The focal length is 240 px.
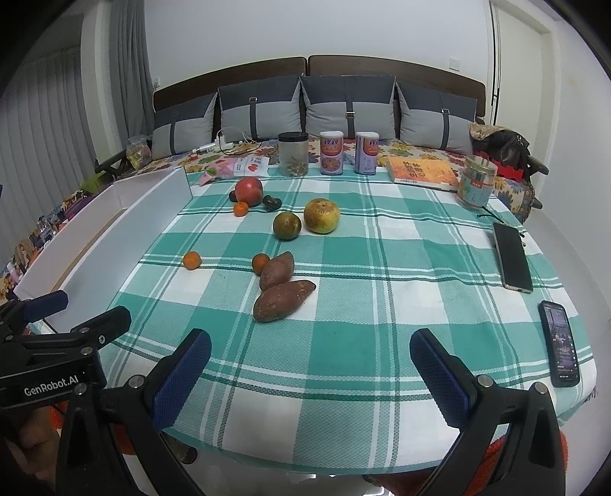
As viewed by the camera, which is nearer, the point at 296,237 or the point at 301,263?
the point at 301,263

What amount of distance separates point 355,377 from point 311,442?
8.4 centimetres

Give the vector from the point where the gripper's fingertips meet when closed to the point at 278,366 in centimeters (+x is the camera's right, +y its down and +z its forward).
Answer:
(-3.5, 7.9, 11.1)

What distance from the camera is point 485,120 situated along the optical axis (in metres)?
1.134

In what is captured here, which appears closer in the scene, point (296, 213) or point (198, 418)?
point (198, 418)

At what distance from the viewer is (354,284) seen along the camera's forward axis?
1.070 ft

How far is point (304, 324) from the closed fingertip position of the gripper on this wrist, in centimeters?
15.8

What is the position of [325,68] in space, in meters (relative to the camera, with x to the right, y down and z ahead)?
(0.106, -1.245, 1.130)

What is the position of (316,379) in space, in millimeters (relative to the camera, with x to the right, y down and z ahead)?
(8, 124, 228)

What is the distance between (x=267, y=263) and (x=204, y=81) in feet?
5.676

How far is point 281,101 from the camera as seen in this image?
3.846ft

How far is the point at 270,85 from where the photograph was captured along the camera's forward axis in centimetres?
113.2

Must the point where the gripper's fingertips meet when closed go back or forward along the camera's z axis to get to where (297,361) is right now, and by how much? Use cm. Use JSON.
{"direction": "forward", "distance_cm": 11.5}

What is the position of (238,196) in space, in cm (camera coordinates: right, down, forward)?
(-15.5, -14.3, 48.3)

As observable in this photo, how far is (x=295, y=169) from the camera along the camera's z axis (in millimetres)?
623

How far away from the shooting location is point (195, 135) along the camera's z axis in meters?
1.284

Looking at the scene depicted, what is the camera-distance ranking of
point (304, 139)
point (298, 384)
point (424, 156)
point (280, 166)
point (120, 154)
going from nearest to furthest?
point (298, 384), point (304, 139), point (280, 166), point (424, 156), point (120, 154)

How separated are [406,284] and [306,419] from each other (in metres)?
0.226

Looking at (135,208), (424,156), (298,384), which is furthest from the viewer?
(424,156)

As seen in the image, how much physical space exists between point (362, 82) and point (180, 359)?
1.535 meters

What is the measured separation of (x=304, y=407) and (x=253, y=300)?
6.26 inches

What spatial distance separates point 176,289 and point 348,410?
0.991ft

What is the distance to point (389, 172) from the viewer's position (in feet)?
2.053

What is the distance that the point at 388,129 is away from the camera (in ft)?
3.996

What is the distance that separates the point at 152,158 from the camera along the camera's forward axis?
1.344 m

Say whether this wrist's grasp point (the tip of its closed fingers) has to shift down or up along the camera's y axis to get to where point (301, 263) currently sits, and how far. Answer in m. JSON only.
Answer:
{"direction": "up", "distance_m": 0.034}

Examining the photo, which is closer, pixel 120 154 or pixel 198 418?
pixel 198 418
